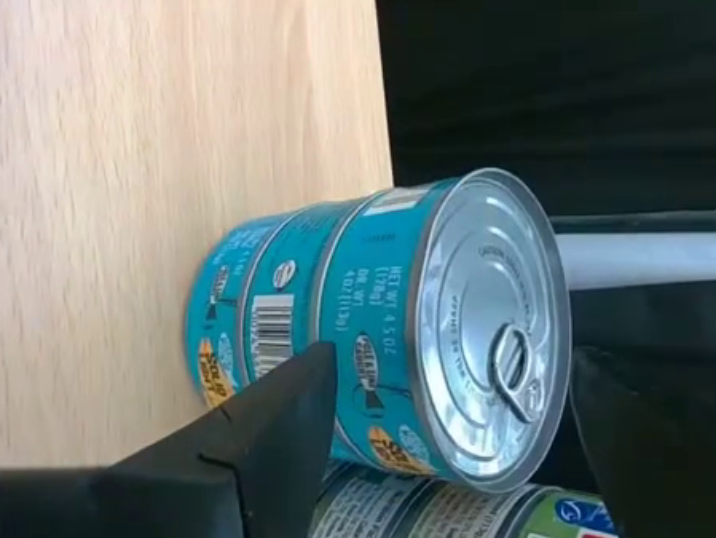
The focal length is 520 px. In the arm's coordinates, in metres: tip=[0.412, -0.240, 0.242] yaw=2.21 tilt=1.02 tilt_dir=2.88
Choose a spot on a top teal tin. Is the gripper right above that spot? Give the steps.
Top teal tin: pixel (440, 331)
Where the gripper would land: (433, 363)
Error right in the image: about 0.003 m
Error up in the image: about 0.008 m
Image right, in the arm's axes = (cos(yaw), sin(yaw)) = (cos(2.21), sin(2.21)) = (-0.597, 0.803)
Image up, in the arm's axes = (-sin(yaw), cos(yaw)) = (-0.803, -0.597)
Move = error right * image right + error up * image up = 0.003 * (-0.597, 0.803) + 0.008 * (-0.803, -0.597) = (-0.008, -0.002) m
New position = tip + move = (0.412, -0.240) + (-0.008, -0.002) = (0.404, -0.242) m
Distance to move = sqrt((-0.008)^2 + (-0.002)^2) = 0.008 m
Lined up (within 0.02 m)? 0.008 < 0.02, so yes
